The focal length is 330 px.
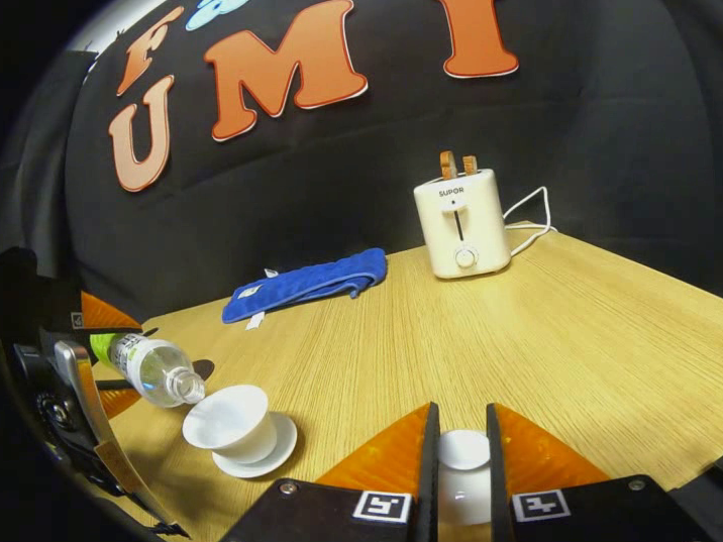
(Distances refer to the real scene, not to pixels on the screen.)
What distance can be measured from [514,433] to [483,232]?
1.354ft

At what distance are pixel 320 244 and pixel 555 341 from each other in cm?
64.0

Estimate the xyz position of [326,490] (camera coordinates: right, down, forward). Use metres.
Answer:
(-0.017, 0.073, 0.076)

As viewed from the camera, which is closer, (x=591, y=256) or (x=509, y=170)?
(x=591, y=256)

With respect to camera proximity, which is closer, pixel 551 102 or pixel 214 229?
pixel 551 102

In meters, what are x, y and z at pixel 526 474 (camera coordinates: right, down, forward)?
(0.048, 0.078, 0.077)

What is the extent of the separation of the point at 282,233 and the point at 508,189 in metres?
0.576

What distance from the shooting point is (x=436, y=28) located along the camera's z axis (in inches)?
21.32

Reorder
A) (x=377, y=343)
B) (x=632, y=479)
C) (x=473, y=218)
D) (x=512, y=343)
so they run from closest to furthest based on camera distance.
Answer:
(x=632, y=479) < (x=512, y=343) < (x=377, y=343) < (x=473, y=218)

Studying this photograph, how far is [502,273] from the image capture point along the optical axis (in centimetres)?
48.2

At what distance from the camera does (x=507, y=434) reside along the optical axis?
106 mm

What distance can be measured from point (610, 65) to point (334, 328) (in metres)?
0.882

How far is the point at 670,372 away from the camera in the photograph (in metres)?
0.149

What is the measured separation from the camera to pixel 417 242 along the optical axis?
2.592 ft

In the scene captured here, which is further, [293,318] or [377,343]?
[293,318]

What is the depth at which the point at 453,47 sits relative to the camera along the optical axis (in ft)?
1.835

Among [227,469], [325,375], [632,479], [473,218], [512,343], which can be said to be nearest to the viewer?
[632,479]

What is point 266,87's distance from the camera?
64.8cm

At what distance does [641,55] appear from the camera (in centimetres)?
36.7

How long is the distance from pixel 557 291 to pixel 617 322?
0.118 m

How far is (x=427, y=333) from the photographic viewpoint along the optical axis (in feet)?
1.220

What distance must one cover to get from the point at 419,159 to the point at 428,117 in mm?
116

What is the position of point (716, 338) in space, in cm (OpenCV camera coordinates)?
(29.3, 7.2, 14.3)
